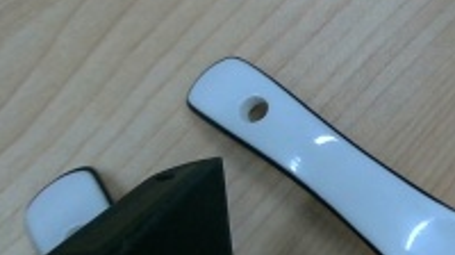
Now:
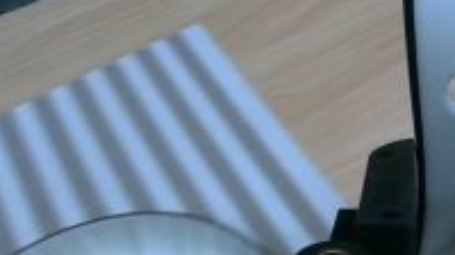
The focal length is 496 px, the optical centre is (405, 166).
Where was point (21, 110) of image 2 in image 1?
out of view
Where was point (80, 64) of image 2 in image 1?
out of view
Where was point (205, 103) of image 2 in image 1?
out of view
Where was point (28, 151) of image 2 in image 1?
out of view
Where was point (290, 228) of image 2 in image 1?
out of view
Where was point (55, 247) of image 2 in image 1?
out of view
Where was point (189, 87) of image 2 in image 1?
out of view
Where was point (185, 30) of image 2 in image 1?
out of view
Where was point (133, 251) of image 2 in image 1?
out of view
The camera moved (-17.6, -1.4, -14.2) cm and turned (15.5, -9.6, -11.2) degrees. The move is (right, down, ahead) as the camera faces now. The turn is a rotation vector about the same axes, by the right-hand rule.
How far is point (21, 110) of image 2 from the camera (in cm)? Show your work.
Same point in image 1: out of view, so can't triangulate
Estimated depth ≈ 30.9 cm
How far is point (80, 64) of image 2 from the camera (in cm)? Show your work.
Same point in image 1: out of view, so can't triangulate
Estimated depth ≈ 33.1 cm
